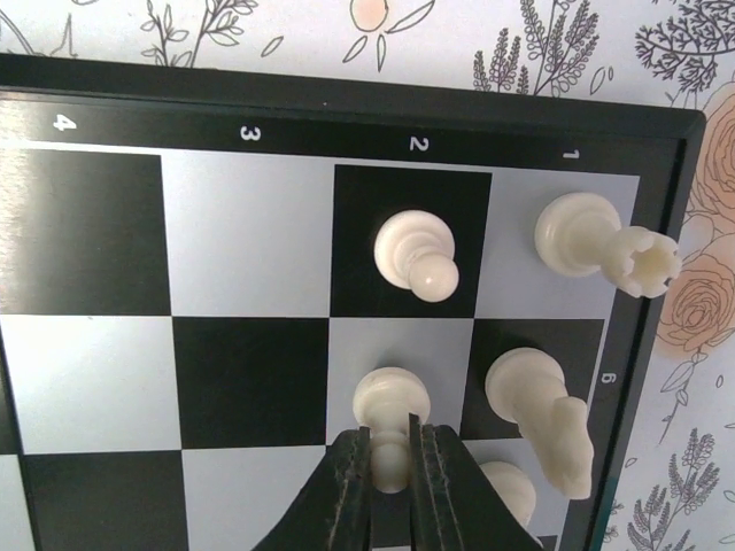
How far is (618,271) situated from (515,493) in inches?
2.53

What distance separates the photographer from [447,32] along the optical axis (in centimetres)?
10.5

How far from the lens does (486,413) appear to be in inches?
4.56

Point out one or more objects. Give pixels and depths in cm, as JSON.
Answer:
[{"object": "knight", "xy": [538, 396], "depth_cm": 9.9}, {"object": "rook", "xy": [589, 239], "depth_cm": 9.1}, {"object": "board", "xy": [246, 108], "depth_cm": 9.1}, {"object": "white pawn", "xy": [392, 396], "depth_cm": 10.3}]

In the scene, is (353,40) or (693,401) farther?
(693,401)

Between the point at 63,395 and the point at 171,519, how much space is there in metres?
0.038

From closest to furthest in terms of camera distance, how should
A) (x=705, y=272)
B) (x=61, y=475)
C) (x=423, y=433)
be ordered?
(x=423, y=433)
(x=61, y=475)
(x=705, y=272)

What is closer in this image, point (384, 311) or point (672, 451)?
point (384, 311)

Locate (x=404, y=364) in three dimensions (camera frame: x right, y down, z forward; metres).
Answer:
(0.008, 0.020, 0.109)

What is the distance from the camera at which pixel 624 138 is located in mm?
99

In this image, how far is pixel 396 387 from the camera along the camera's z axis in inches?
4.05

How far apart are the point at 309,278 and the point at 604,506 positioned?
10.1cm

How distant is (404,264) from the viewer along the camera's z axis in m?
0.092

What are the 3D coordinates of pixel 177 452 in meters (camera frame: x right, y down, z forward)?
(-0.042, 0.039, 0.110)

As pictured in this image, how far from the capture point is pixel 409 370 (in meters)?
0.110

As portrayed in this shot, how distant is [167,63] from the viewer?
4.00 inches

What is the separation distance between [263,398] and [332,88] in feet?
0.216

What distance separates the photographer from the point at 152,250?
0.317 feet
